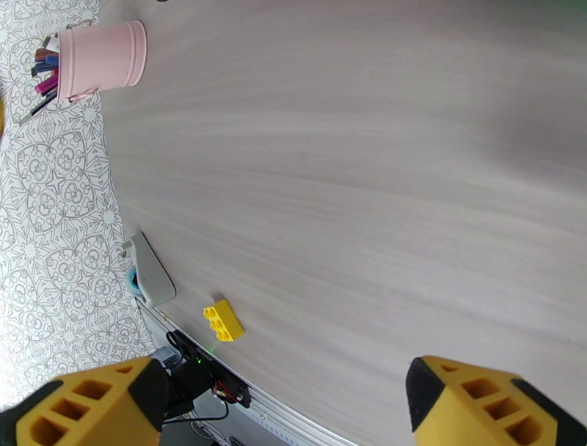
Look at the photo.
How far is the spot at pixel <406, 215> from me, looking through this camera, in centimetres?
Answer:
The depth is 17.4 cm.
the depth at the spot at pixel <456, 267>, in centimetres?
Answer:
About 16.2 cm.
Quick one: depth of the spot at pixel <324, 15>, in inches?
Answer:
That's 6.1 in.
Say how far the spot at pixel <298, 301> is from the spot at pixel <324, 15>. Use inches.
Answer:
Straight line: 8.8 in.
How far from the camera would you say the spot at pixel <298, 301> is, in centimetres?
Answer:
That's 26.6 cm.
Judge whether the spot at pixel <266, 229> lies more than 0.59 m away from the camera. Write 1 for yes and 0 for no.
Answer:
0
